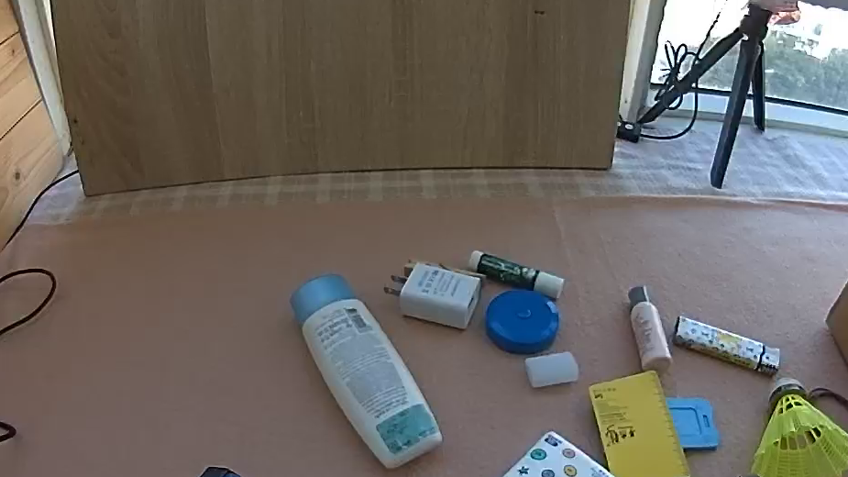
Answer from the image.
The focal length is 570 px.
From the image, the width of the white lotion bottle at 362,367 is estimated at 46 mm.
Measured from the camera, the farther of the round blue disc and the yellow shuttlecock is the round blue disc.
The estimated width of the round blue disc is 50 mm.
